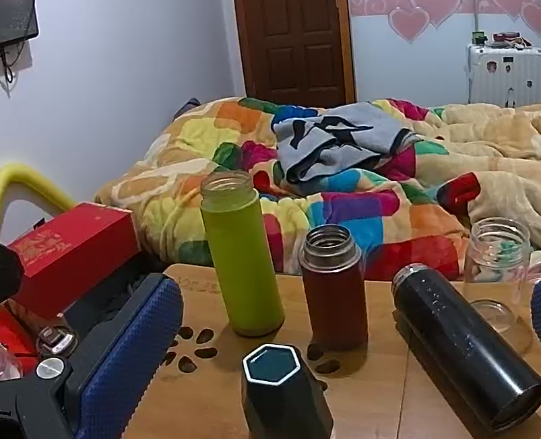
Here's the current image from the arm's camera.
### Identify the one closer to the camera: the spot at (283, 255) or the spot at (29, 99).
the spot at (283, 255)

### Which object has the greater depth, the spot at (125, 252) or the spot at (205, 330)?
the spot at (125, 252)

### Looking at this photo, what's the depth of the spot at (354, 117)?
107.4 cm

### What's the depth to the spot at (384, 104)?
123.6 cm

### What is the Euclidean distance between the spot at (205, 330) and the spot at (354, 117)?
77.4 cm

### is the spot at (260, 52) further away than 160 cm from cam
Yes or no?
yes

